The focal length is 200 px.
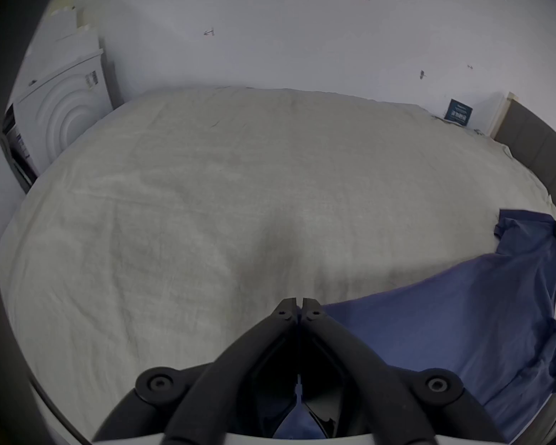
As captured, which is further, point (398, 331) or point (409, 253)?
point (409, 253)

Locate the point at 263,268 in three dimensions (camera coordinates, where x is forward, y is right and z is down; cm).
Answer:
(22.6, -1.7, 5.2)

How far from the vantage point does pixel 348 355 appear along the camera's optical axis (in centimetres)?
5.9

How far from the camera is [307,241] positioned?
0.812 feet

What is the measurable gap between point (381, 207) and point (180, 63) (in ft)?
3.47

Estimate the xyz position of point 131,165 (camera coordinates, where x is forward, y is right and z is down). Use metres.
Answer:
(0.347, -0.311, -0.114)

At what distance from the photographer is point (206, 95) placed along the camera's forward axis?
24.56 inches

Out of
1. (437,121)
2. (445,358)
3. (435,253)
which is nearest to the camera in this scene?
(445,358)

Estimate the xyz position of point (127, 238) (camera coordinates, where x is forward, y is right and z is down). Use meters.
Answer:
(0.244, -0.220, 0.025)

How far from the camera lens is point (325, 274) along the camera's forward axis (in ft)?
0.73

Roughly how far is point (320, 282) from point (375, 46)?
94.4cm

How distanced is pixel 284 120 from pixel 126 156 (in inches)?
15.52

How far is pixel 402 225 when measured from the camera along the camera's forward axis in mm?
263

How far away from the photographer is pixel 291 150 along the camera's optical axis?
0.37 metres

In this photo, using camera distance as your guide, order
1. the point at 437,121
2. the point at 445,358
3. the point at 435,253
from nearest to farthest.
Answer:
the point at 445,358 < the point at 435,253 < the point at 437,121

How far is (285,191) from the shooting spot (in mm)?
298

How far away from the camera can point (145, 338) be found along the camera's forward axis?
0.17 m

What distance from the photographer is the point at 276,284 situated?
0.22 meters

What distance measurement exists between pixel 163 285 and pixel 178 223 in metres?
0.09

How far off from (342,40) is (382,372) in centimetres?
97.9

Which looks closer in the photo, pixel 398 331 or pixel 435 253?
pixel 398 331

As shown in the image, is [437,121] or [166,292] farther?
[437,121]

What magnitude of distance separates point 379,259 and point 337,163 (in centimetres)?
19.7
